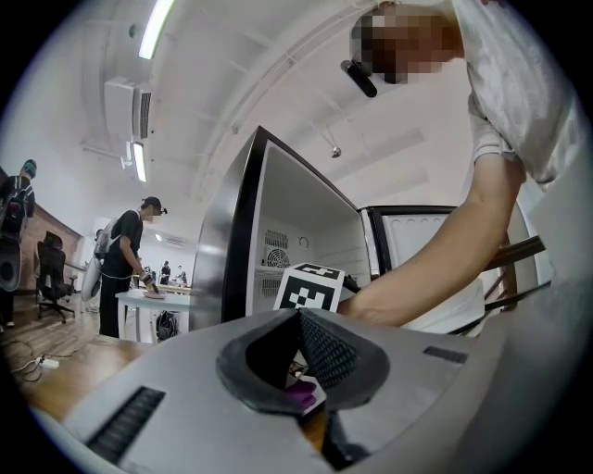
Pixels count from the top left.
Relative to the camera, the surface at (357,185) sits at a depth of 11.5 feet.
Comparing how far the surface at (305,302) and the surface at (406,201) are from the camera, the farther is the surface at (406,201).
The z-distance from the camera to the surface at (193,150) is 7.8 feet.
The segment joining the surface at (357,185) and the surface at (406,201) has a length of 5.2 feet.
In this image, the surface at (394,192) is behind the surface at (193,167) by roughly 2.3 feet.
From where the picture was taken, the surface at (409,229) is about 1.3 feet away.
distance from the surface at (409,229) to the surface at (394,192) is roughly 13.6 feet
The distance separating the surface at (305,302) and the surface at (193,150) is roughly 12.4 feet.
